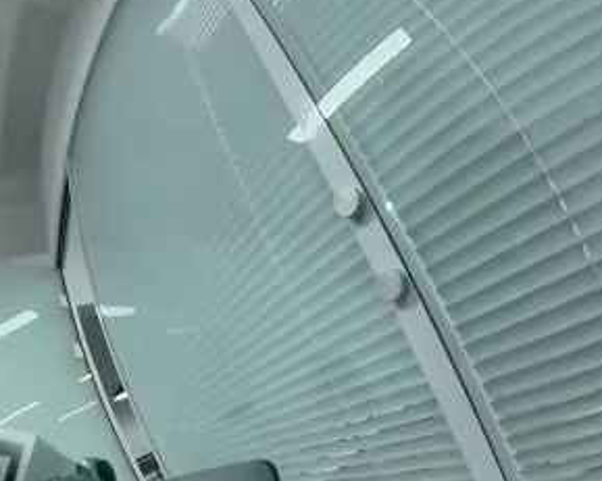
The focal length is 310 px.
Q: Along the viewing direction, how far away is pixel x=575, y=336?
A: 20 cm.
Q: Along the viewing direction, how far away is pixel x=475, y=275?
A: 27 cm.
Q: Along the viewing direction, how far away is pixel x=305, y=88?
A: 41 cm.
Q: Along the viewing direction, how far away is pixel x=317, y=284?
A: 42 cm.
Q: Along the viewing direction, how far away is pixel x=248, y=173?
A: 51 cm.
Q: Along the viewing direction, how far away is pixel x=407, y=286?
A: 30 cm.
